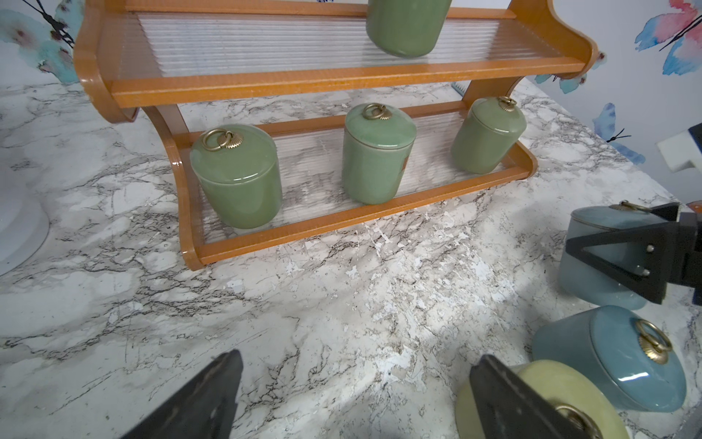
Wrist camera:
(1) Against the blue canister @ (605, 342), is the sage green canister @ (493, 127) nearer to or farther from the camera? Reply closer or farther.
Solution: farther
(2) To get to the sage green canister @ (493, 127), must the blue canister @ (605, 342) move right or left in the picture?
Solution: left
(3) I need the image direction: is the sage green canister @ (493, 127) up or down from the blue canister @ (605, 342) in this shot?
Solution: up
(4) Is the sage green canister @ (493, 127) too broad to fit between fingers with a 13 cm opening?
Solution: No
